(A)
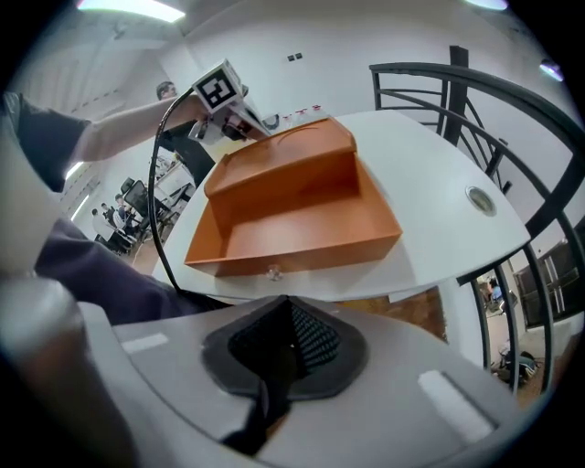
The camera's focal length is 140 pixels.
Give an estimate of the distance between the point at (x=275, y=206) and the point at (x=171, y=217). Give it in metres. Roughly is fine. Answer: 3.38 metres
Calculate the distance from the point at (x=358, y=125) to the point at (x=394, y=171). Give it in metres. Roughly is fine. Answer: 0.25 metres
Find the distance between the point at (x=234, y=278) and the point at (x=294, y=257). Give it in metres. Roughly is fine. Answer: 0.11 metres
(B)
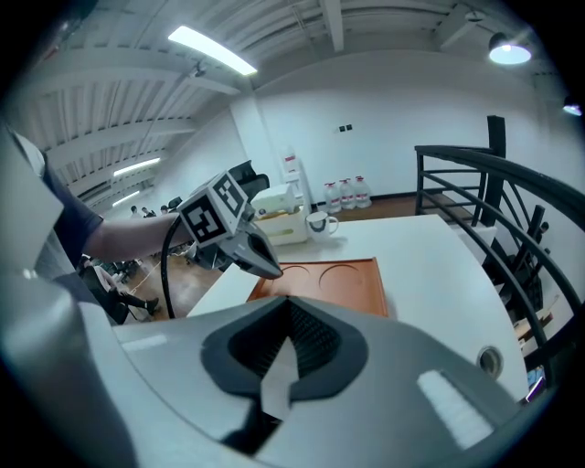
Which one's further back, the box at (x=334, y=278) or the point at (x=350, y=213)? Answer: the point at (x=350, y=213)
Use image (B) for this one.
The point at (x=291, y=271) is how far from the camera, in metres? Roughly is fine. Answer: 0.31 metres
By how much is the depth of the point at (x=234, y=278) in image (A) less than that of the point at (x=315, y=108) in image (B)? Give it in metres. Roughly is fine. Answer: 1.62 metres
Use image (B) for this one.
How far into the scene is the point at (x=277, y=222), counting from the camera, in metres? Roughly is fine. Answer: 0.46 metres
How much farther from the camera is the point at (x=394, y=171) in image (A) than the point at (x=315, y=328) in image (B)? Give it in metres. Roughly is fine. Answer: 0.12 metres
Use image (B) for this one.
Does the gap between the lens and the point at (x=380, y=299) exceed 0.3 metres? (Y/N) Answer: N
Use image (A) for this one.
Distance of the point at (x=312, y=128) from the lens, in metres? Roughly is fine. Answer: 0.21 metres
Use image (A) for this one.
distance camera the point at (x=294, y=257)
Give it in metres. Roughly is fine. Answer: 0.13 metres
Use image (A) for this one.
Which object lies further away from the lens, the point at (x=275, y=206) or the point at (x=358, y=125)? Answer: the point at (x=358, y=125)
